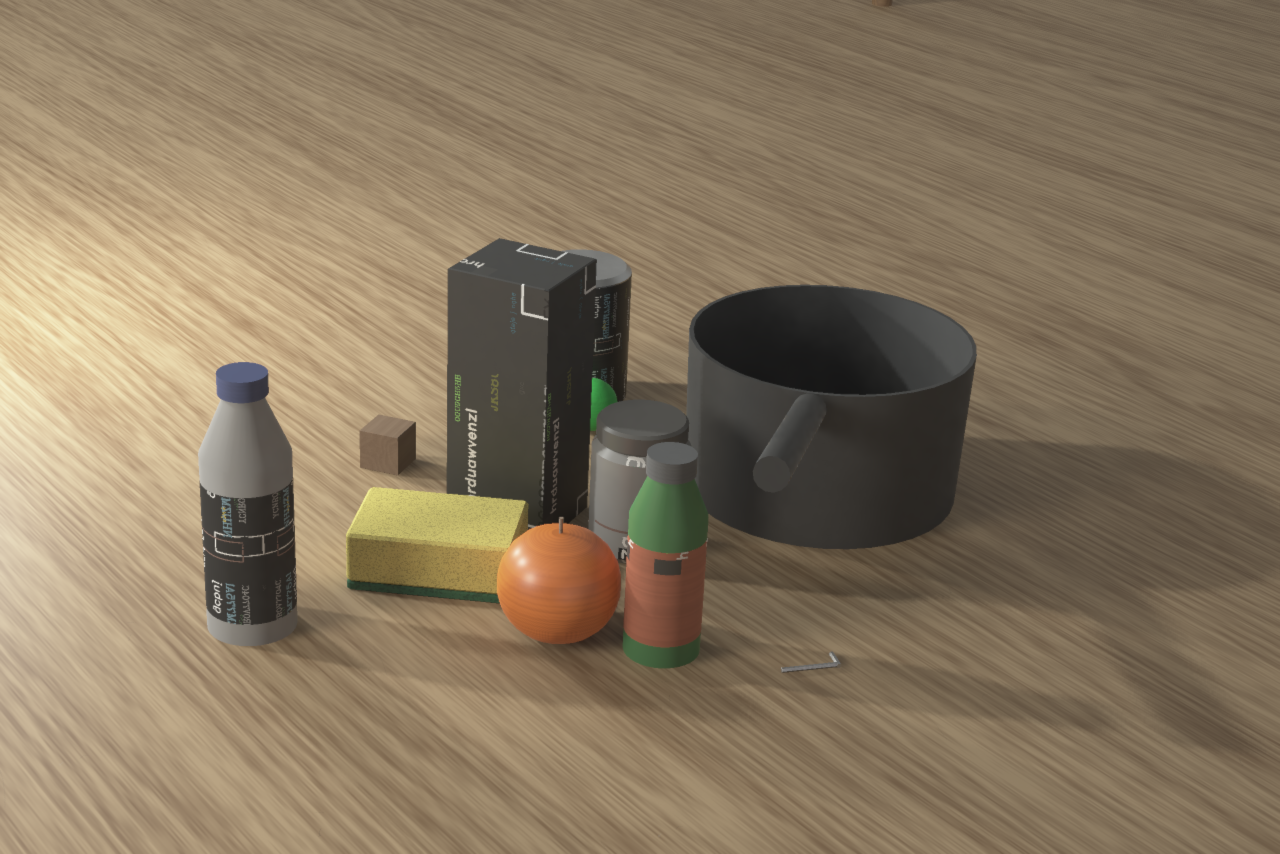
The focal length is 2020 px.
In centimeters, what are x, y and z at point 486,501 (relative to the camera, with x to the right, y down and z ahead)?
(-10.0, 4.9, 132.2)

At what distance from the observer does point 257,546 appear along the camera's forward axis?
119.6 cm

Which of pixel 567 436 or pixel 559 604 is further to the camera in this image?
pixel 567 436

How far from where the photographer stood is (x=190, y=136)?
2.128 metres

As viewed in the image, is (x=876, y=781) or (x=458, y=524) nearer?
(x=876, y=781)

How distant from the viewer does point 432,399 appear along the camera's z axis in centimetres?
155.8

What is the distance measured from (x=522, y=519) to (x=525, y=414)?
0.069 m

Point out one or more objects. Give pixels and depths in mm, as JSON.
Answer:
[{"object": "pot", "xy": [858, 441], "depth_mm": 1332}, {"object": "bottle", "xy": [666, 561], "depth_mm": 1190}]

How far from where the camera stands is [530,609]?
1.208m

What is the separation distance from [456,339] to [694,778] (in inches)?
13.92

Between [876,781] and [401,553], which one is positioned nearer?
[876,781]

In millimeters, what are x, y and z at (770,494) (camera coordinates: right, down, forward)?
(88, 45, 1361)

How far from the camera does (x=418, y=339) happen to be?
65.48 inches

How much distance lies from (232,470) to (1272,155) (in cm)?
146.0

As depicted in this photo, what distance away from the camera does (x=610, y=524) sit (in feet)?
4.341

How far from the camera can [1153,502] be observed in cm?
145.4

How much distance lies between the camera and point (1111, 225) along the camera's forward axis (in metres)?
2.003

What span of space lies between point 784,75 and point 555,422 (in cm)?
122.5
